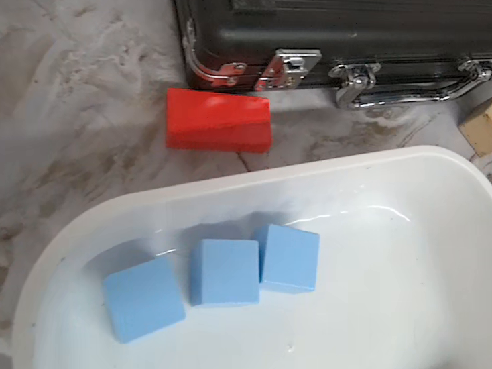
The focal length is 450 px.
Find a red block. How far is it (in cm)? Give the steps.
Position in the image: (208, 120)
Endpoints: (167, 118), (270, 123)
Span in pixels = √((270 - 167)² + (123 - 118)²) = 103 px
Actual span ≈ 5.9 cm
Depth = focal length × actual span / span in pixels = 450 × 5.9 / 103 = 25.8 cm
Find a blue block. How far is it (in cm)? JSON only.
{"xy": [141, 290], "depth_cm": 20.5}
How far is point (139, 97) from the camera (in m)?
0.257
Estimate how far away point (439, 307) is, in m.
0.295
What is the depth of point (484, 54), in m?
0.300
